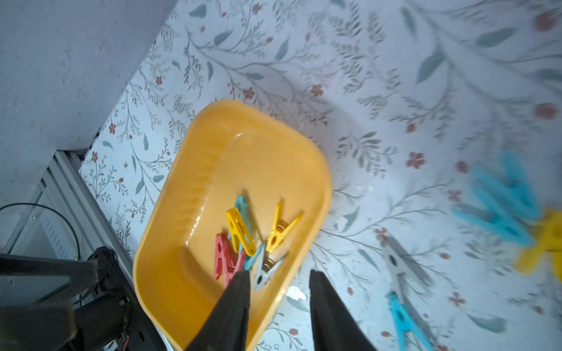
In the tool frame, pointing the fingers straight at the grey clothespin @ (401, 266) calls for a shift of 5.0 inches right and 3.3 inches down.
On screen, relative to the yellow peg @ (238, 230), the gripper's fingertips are lower.
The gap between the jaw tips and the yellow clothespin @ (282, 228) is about 5.6 inches.
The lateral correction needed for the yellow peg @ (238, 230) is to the left.
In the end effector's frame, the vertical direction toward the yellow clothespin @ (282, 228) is down.
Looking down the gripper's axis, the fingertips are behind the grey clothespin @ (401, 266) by 3.1 inches.
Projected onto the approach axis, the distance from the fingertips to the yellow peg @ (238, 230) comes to 4.5 inches.
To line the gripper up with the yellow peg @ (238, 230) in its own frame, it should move 1.9 inches left and 2.9 inches down.
